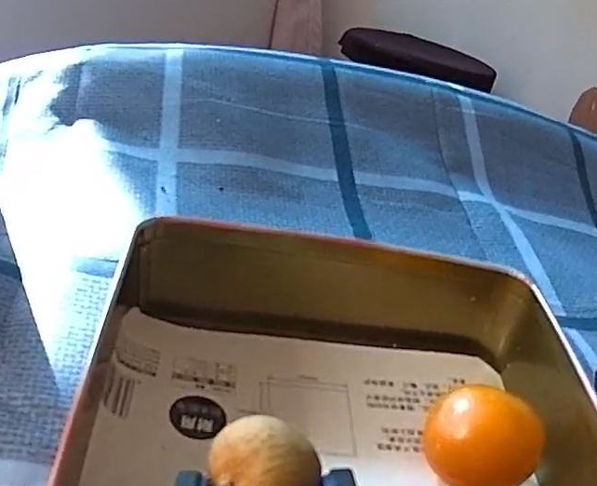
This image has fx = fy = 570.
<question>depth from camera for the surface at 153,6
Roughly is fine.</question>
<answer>61 inches</answer>
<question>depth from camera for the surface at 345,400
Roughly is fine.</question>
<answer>8 inches</answer>
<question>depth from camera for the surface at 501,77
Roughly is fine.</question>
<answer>94 inches</answer>
